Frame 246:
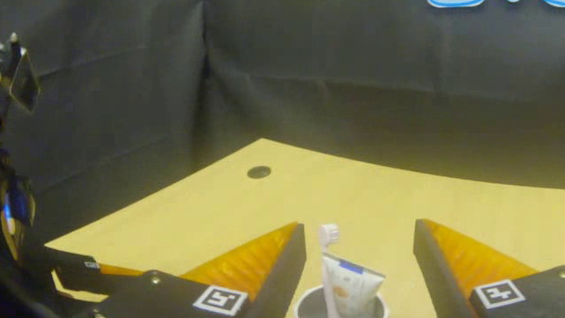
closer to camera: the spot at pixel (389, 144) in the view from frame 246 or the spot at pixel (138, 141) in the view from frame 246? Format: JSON {"value": "spot at pixel (389, 144) in the view from frame 246"}
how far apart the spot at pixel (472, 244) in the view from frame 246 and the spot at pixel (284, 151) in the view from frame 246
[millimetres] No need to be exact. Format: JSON {"value_mm": 621}
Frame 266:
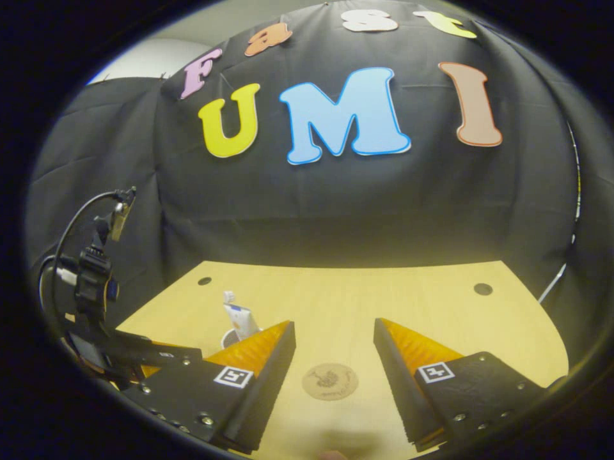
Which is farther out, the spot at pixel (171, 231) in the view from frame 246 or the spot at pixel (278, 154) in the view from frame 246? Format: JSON {"value": "spot at pixel (278, 154) in the view from frame 246"}
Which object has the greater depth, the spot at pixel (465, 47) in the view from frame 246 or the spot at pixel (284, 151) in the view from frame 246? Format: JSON {"value": "spot at pixel (284, 151) in the view from frame 246"}
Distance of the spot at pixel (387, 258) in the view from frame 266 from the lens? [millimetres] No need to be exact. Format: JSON {"value_mm": 547}
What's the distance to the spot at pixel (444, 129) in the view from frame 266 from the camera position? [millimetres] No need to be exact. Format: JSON {"value_mm": 352}
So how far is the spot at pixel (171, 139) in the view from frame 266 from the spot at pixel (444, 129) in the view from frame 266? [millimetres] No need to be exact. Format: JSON {"value_mm": 1075}
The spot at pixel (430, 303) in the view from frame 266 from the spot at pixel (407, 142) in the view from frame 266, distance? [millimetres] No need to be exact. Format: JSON {"value_mm": 426}
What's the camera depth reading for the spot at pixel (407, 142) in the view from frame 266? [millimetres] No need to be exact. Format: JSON {"value_mm": 406}
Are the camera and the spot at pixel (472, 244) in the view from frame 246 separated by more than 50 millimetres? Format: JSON {"value": true}
